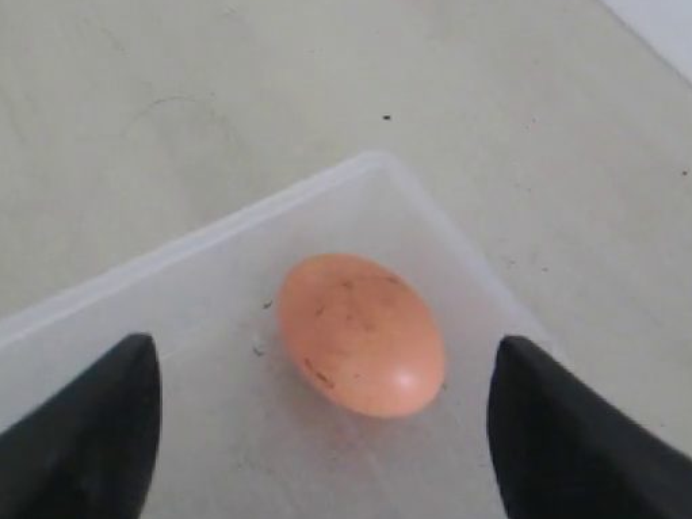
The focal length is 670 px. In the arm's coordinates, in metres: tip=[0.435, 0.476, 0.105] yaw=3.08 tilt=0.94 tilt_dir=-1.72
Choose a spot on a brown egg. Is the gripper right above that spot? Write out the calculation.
Brown egg: pixel (360, 336)
Going straight down, the gripper lands at: (283, 486)
Error right in the image ≈ 0.018 m
Error up in the image ≈ 0.034 m
Image right, in the arm's axes = (cos(yaw), sin(yaw)) = (cos(3.08), sin(3.08)) = (-0.998, 0.062)
Image up, in the arm's axes = (-sin(yaw), cos(yaw)) = (-0.062, -0.998)
Move = error right × image right + error up × image up = 0.018 × (-0.998, 0.062) + 0.034 × (-0.062, -0.998) = (-0.020, -0.033) m
New position = tip + move = (0.435, 0.476) + (-0.020, -0.033) = (0.415, 0.443) m
Distance to move = √((-0.020)² + (-0.033)²) = 0.039 m
Lined up (within 0.02 m)? 0.039 ≥ 0.02, so no
